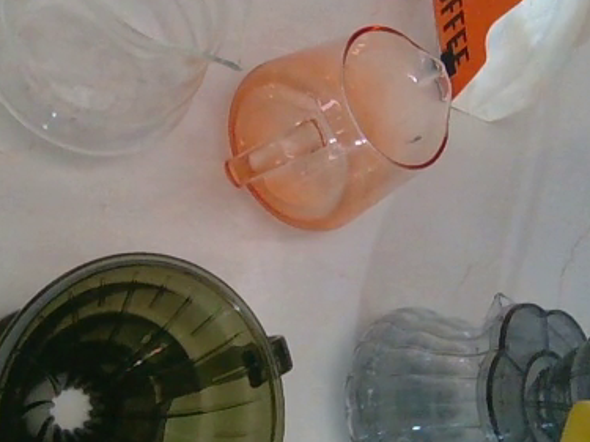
Tell which is farther away: pixel (117, 321) or pixel (350, 118). Answer: Pixel (350, 118) lies farther out.
Depth reading at pixel (117, 294) in mm? A rough figure will do. Answer: It's roughly 217 millimetres from the lens.
Find out if pixel (71, 354) is farther than 520 millimetres from the camera
True or false? Answer: False.
Is it pixel (73, 420) or pixel (112, 117) that's farther from the camera? Answer: Pixel (112, 117), it's more distant.
What's the distance from my viewpoint to pixel (221, 214) in mm? A rough figure will do. Answer: The camera is 329 millimetres from pixel (221, 214).
